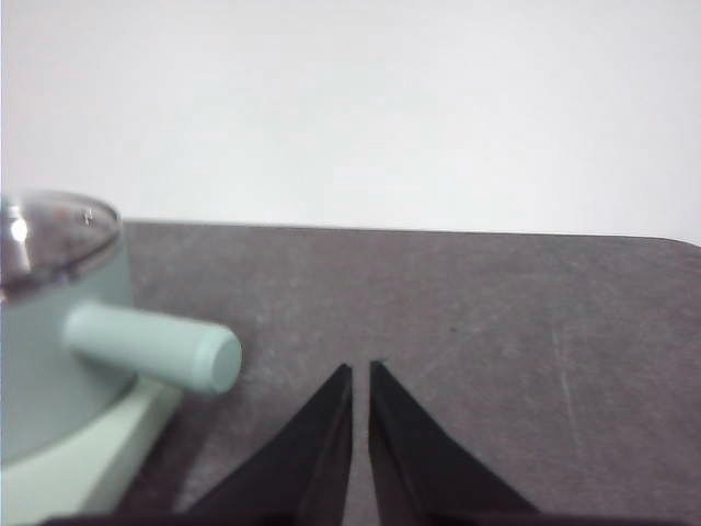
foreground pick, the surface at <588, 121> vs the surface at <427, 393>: surface at <427, 393>
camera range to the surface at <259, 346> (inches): 17.4
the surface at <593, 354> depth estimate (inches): 17.3
